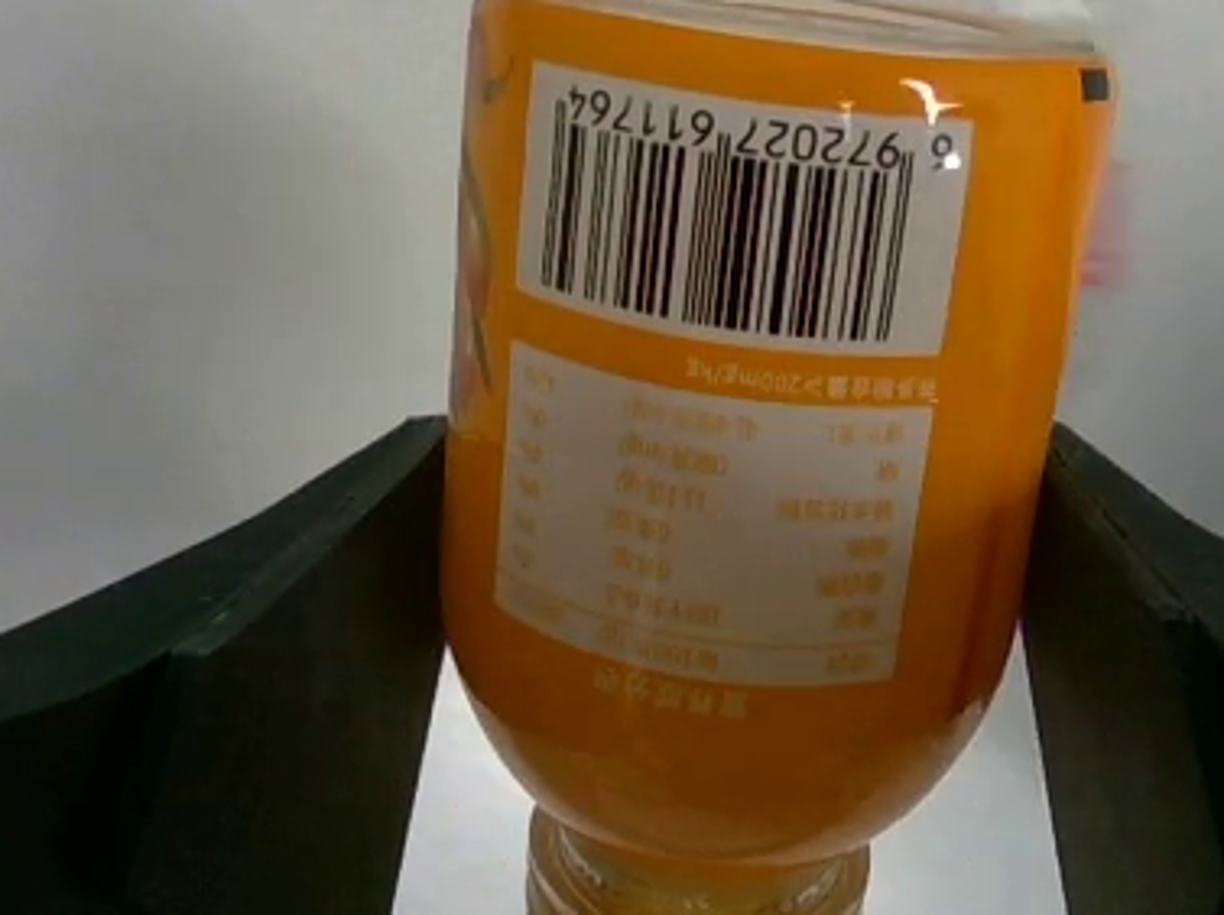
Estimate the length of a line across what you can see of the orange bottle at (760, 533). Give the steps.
True size ≈ 5.3 cm
Opposite edges: (445, 496), (1022, 564)
Apparent size = √((1022 - 445)² + (564 - 496)²) = 581 px
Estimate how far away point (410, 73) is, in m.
0.285
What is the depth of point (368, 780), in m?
0.114
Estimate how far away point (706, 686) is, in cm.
10.5
